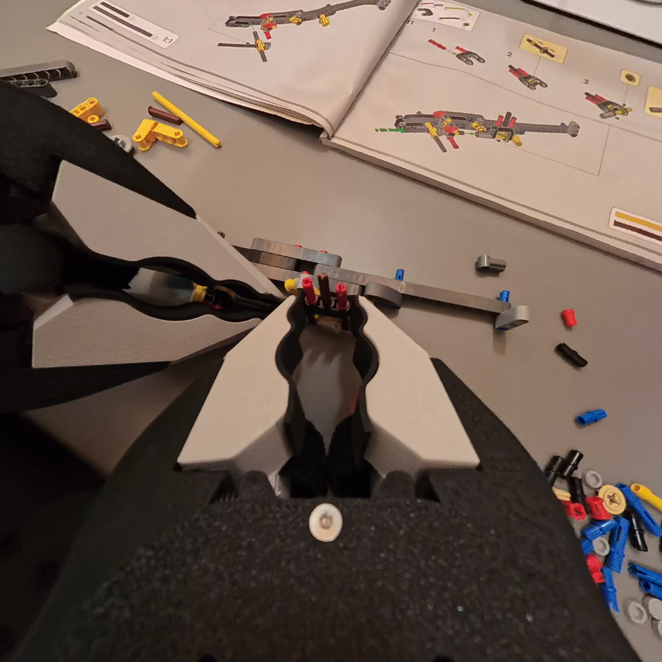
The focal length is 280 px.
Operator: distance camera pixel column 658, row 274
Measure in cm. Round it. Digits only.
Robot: 18
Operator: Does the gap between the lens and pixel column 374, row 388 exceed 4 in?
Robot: No
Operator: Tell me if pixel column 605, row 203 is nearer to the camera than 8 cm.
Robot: No
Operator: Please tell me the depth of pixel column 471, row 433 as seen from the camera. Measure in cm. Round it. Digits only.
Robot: 7
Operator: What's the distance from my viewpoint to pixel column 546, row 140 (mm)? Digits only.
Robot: 205
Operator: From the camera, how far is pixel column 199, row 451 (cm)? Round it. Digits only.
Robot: 7
